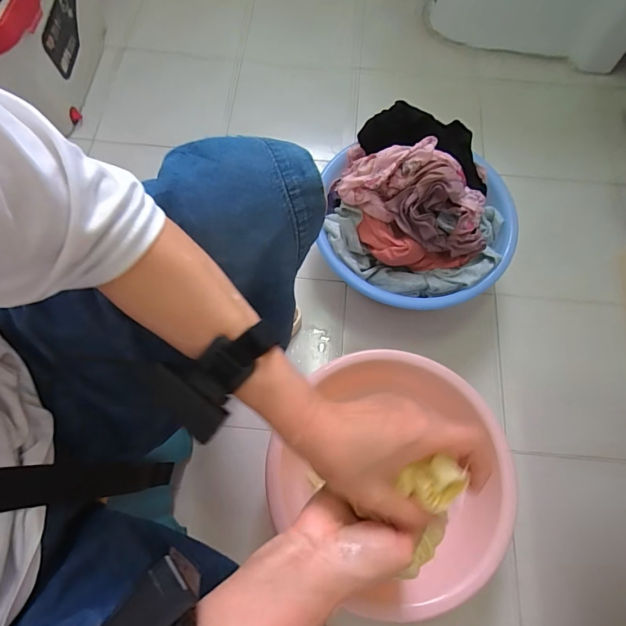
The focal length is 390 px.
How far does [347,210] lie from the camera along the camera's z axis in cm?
67.2

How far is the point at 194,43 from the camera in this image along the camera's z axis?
41.02 inches

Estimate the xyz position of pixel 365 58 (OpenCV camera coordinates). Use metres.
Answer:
(0.170, -0.817, 1.259)

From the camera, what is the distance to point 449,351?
0.750 metres

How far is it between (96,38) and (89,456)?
1052 mm

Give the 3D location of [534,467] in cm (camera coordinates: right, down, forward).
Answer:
(37.9, 26.4, 67.0)

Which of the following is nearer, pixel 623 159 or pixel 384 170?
pixel 384 170

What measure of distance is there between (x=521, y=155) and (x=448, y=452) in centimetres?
93.0

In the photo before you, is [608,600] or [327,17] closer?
[608,600]

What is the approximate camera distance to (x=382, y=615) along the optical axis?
50.2cm

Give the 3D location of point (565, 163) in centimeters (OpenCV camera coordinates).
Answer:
(59.4, -35.0, 92.1)

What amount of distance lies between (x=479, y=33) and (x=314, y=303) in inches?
37.27

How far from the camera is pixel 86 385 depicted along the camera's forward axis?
354 millimetres

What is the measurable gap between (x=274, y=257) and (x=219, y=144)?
10.0 cm

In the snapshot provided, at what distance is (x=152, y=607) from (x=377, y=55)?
1.447 metres

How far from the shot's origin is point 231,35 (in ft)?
3.293

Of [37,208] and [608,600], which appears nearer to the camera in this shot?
[37,208]

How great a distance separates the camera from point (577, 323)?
0.749m

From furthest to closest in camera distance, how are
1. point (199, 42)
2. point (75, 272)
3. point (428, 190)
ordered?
1. point (199, 42)
2. point (428, 190)
3. point (75, 272)

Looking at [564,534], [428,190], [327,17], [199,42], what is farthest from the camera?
[327,17]

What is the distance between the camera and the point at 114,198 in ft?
0.819

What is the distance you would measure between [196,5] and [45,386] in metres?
1.191

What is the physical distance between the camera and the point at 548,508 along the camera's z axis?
670mm
